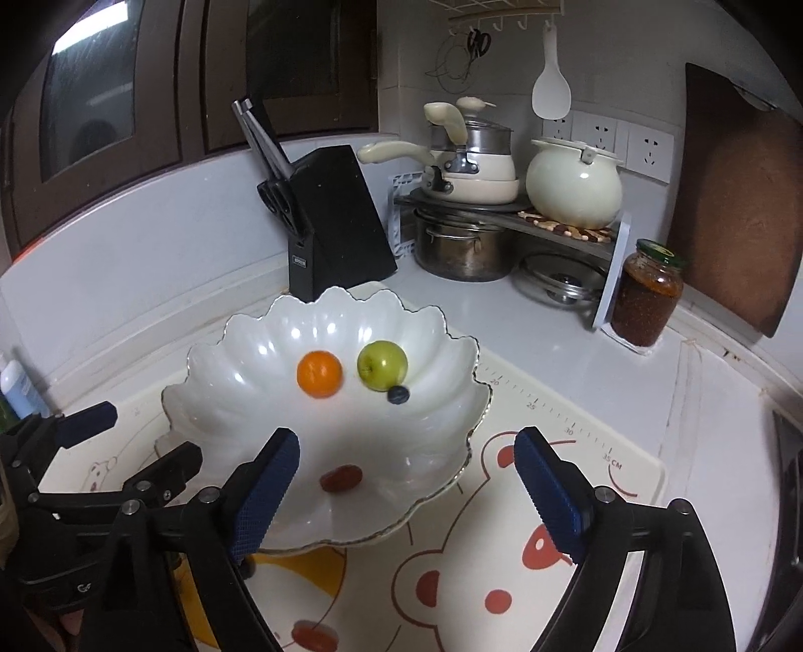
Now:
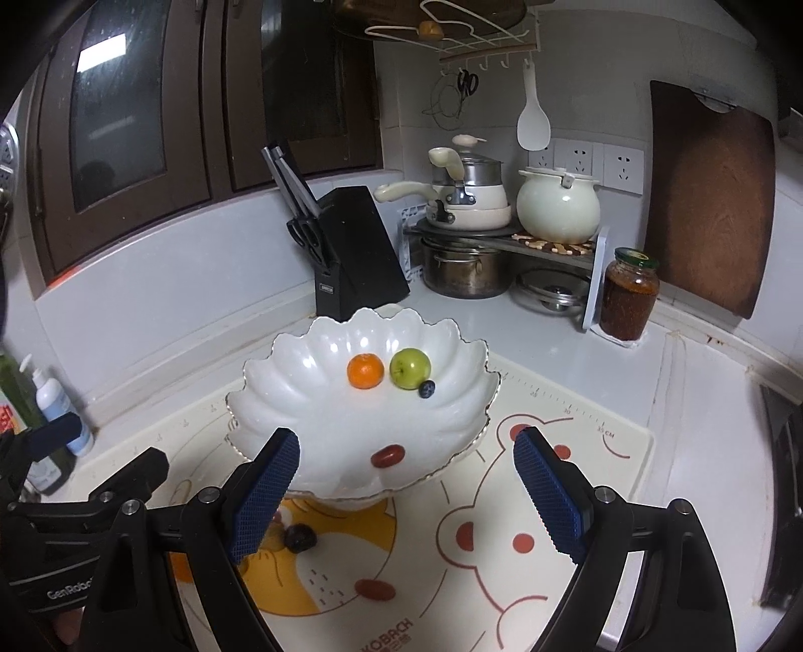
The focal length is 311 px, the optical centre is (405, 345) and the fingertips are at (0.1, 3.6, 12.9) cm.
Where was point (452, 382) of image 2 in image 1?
[431, 389]
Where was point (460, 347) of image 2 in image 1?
[445, 344]
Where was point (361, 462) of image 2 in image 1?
[309, 483]
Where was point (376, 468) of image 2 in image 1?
[326, 492]
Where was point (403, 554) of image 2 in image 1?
[350, 603]
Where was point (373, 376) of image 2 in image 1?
[328, 380]
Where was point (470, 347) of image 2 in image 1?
[457, 345]
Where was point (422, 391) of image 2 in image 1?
[391, 398]
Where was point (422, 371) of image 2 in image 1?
[396, 371]
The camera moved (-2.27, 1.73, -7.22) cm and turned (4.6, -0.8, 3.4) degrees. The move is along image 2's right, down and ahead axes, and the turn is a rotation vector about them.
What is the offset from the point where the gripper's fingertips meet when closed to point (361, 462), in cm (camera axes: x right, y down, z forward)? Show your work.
Match in image 1: (309, 483)
Lens distortion: too large to triangulate
Depth by eye ≈ 29.0 cm
Right of the camera ≈ -4.4 cm
Down from the camera ≈ 11.7 cm
From the fingertips = (right, down, depth) − fingertips = (-4.4, 11.7, 29.0) − (0.1, 3.6, 12.9) = (-4.5, 8.1, 16.1) cm
Between the fingers? no
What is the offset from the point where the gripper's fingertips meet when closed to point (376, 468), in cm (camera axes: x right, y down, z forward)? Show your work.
Match in image 1: (326, 492)
Lens distortion: too large to triangulate
Depth by eye ≈ 28.2 cm
Right of the camera ≈ -2.8 cm
Down from the camera ≈ 11.9 cm
From the fingertips = (right, down, depth) − fingertips = (-2.8, 11.9, 28.2) − (0.1, 3.6, 12.9) = (-2.9, 8.3, 15.3) cm
Between the fingers? no
